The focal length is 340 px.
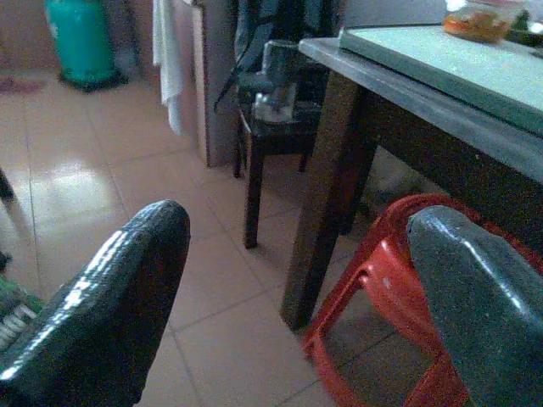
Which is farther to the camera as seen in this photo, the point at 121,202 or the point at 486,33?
the point at 121,202

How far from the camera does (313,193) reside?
0.635 m

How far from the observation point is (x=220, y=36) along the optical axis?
42.74 inches

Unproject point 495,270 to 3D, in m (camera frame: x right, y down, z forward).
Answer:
(0.044, 0.014, 0.068)

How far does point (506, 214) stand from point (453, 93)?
0.462 ft

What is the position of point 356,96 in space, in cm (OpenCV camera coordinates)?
(11.6, -14.4, 47.4)

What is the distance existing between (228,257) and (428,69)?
0.764 m

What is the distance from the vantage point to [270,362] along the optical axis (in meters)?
0.813

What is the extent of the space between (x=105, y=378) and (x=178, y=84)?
1.322 metres

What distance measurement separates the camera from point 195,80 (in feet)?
4.002

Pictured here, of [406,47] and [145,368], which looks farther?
[406,47]

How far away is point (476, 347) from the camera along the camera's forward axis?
7.0 cm

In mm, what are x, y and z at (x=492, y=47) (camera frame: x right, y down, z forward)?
(331, -232, 516)

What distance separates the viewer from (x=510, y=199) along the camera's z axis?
0.341 meters

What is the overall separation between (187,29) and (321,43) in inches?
31.69

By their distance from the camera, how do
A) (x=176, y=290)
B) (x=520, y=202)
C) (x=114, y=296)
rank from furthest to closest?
(x=520, y=202), (x=176, y=290), (x=114, y=296)

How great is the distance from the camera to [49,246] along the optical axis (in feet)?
3.235

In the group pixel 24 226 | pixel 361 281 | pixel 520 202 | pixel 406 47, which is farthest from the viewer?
pixel 24 226

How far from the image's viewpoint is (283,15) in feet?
3.107

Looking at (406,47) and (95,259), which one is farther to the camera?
(406,47)

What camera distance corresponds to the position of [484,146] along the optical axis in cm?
32.2

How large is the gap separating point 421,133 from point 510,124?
0.297 feet

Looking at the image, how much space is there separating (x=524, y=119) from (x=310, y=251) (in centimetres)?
45.8
